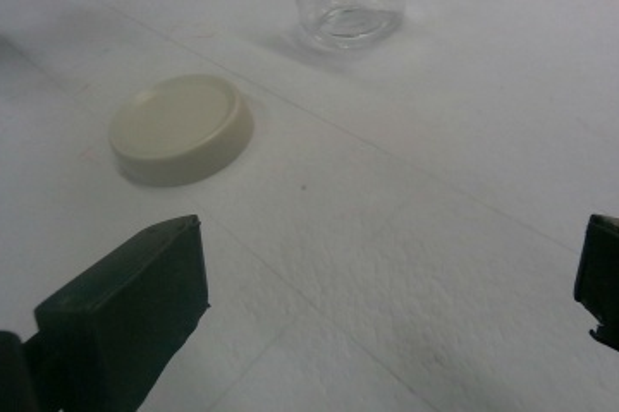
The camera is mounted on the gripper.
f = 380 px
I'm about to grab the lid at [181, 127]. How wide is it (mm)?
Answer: 79 millimeters
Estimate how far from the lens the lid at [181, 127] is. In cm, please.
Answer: 21.7 centimeters
